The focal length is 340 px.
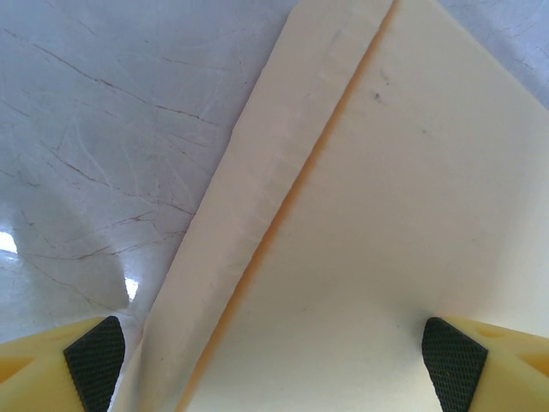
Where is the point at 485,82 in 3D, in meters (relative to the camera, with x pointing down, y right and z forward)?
(-0.039, 0.068, 0.105)

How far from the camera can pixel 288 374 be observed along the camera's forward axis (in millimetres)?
103

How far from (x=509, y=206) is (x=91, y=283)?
0.14 m

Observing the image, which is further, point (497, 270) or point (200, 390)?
point (497, 270)

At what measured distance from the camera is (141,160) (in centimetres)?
8.9

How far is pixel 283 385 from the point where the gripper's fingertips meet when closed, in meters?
0.02

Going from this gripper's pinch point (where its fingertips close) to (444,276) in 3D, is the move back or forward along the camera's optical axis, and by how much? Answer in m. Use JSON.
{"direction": "forward", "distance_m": 0.023}

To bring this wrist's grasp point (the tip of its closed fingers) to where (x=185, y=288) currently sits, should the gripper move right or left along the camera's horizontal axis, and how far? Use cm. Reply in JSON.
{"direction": "left", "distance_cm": 2.3}

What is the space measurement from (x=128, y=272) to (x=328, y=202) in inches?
2.43

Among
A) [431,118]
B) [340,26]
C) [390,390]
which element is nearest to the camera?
[340,26]

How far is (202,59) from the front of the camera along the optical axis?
85 mm

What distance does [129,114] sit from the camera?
0.08 m

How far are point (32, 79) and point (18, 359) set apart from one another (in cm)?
6.1

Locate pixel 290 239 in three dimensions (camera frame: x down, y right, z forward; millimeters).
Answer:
(9, 6, 91)

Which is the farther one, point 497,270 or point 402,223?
point 497,270

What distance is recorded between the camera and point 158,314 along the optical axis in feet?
0.32

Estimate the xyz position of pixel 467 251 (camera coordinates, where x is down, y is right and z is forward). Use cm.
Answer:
(1.5, 6.9, 11.7)

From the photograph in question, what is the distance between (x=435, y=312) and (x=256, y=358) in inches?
2.59

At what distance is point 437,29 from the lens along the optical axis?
0.09m

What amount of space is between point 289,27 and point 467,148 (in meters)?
0.07

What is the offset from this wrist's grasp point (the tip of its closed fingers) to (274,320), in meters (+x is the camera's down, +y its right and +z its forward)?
(-0.003, 0.000, 0.003)

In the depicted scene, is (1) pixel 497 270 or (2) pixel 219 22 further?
(1) pixel 497 270

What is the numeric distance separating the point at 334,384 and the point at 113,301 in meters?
0.07

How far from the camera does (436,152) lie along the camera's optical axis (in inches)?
4.02

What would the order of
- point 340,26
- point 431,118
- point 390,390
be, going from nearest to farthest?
point 340,26 < point 431,118 < point 390,390

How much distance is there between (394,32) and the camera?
88 mm

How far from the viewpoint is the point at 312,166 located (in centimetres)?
8.7
